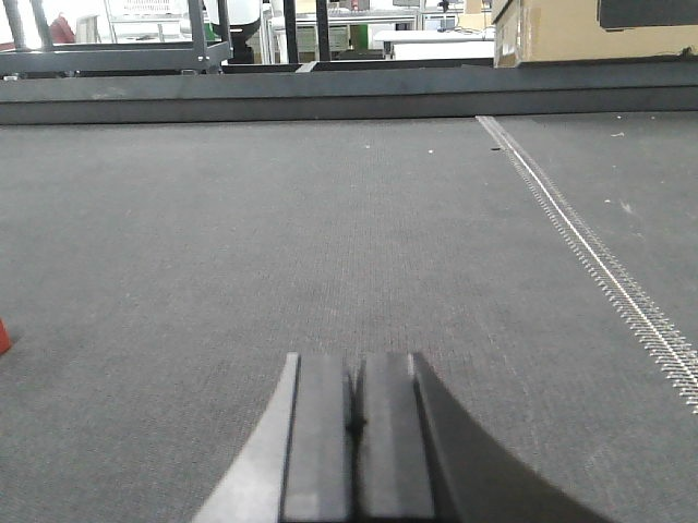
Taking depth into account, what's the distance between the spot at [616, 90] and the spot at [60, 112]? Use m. 0.942 m.
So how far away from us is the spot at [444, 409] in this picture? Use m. 0.093 m.
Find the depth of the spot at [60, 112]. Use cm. 96.0 cm.
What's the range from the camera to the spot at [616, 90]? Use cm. 87.6 cm.
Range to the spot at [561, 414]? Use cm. 28.9 cm.
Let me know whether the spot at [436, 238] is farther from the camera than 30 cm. Yes.
